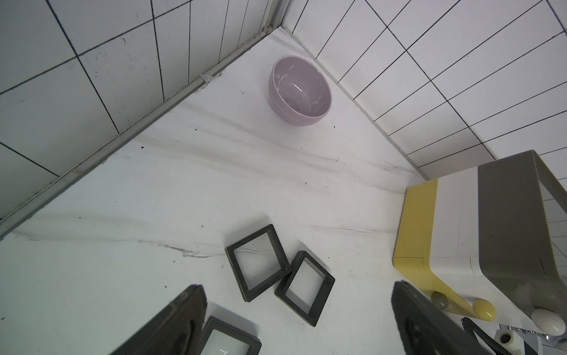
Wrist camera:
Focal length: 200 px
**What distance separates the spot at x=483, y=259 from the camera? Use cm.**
28.0

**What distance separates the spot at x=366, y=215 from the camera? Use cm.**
40.4

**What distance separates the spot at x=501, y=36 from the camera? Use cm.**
33.4

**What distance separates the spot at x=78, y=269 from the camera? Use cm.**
19.8

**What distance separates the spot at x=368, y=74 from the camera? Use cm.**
46.5

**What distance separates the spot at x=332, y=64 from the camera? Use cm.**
48.6

